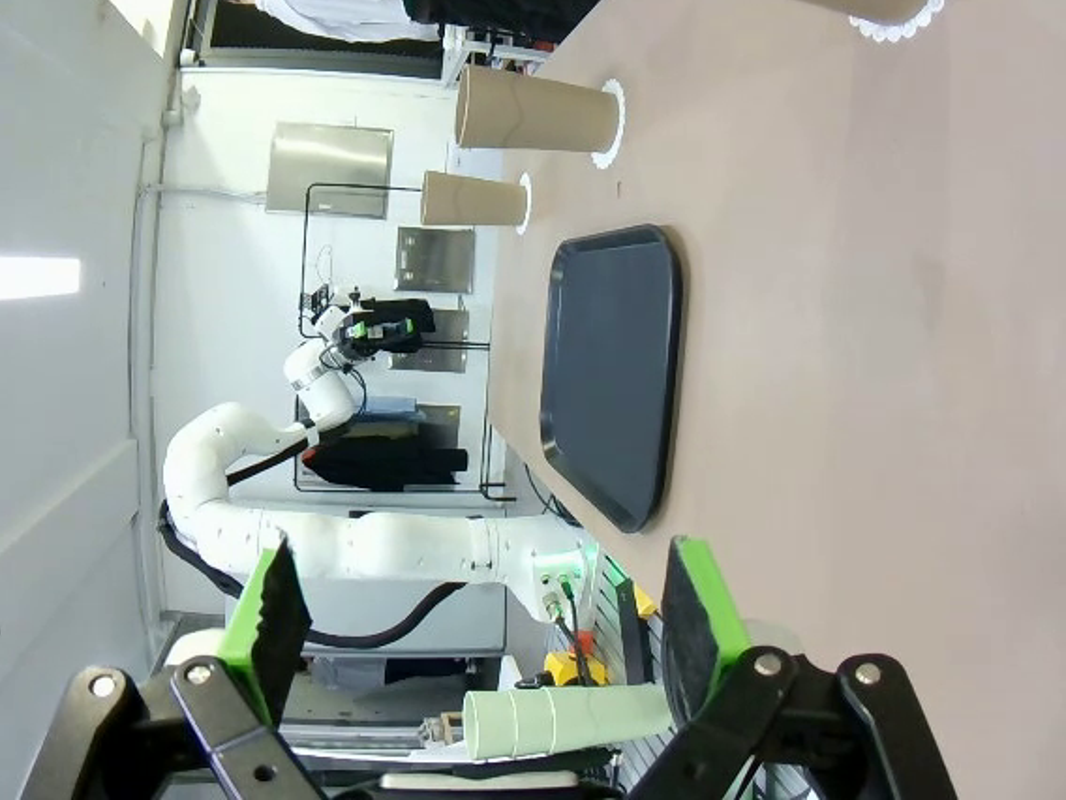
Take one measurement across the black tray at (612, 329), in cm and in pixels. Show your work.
Physical size: about 26.2 cm
Opposite edges: (600, 509), (620, 232)
Apparent size = sqrt((620 - 600)^2 + (509 - 232)^2) = 278 px
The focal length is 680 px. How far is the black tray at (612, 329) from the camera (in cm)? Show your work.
Distance from the camera = focal length * physical size / apparent size = 680 * 26.2 / 278 = 64.1 cm
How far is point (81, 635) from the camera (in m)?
2.994
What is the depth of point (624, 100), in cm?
63.3
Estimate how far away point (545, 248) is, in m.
0.910
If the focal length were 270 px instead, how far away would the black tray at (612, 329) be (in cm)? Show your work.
Distance from the camera = focal length * physical size / apparent size = 270 * 26.2 / 278 = 25.4 cm
